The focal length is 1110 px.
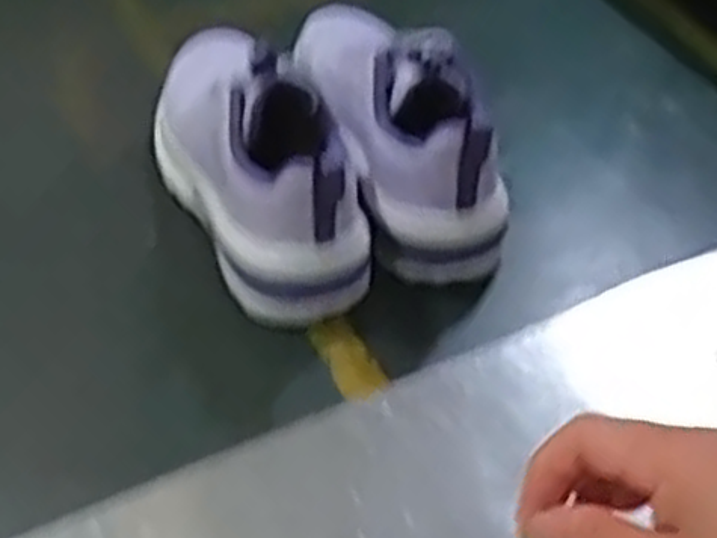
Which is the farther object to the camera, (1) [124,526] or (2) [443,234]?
(2) [443,234]

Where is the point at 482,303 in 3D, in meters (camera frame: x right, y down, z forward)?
(0.069, 0.019, 0.629)

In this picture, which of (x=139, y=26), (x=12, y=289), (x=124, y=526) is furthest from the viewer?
(x=139, y=26)

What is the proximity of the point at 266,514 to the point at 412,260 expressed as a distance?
186mm

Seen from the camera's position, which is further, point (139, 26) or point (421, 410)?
point (139, 26)

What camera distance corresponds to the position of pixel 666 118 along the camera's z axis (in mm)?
718

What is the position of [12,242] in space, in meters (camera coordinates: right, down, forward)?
(-0.201, -0.016, 0.635)

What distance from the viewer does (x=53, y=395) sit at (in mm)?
638

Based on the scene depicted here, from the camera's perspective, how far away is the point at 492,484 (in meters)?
0.494

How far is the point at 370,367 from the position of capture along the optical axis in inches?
22.40

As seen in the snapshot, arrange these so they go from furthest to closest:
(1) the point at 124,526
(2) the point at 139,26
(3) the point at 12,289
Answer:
(2) the point at 139,26
(3) the point at 12,289
(1) the point at 124,526

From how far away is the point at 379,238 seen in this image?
23.89 inches

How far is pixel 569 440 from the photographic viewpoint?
40.9 cm

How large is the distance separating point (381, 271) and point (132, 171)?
16.1cm

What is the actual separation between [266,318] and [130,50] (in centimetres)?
23.7

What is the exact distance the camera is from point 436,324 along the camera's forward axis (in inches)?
24.11

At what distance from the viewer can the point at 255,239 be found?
1.875 ft

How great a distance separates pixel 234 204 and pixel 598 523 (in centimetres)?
26.3

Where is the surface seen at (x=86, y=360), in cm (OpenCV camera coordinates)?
(-15.9, 5.3, 64.0)

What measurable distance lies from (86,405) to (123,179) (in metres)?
0.134

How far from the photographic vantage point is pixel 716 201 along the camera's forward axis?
2.232 ft

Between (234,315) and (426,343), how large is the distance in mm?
106

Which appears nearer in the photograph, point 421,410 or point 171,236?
point 421,410
